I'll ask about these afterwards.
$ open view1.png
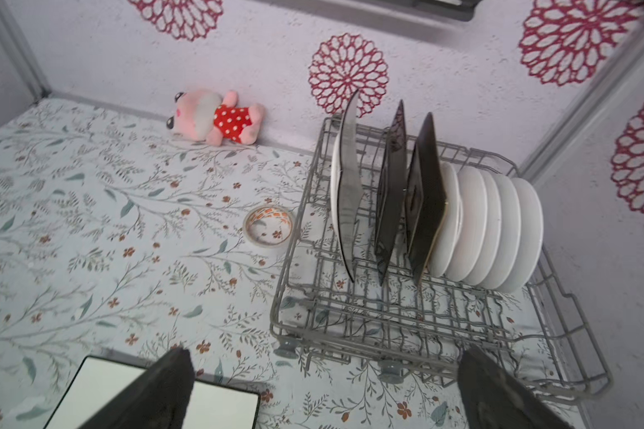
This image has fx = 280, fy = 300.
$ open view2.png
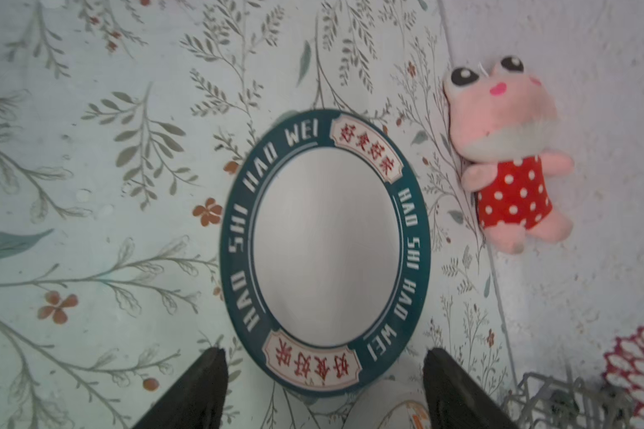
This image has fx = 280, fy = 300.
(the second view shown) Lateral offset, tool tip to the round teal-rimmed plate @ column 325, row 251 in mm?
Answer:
Right by 2 mm.
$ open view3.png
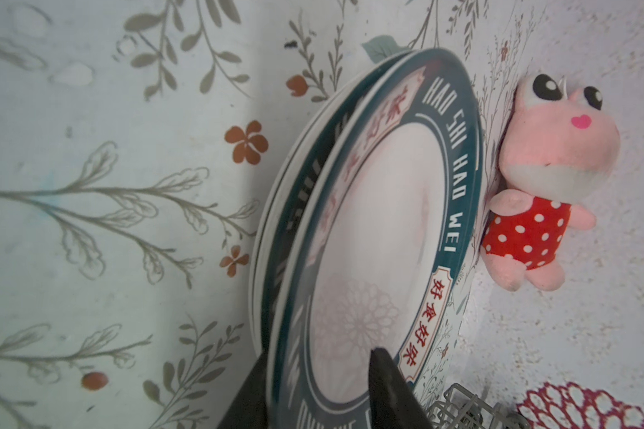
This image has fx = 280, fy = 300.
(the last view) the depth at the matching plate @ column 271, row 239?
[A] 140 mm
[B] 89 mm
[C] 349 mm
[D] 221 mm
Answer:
[B] 89 mm
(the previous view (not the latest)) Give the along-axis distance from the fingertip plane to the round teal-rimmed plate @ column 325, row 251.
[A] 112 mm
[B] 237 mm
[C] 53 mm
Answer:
[A] 112 mm
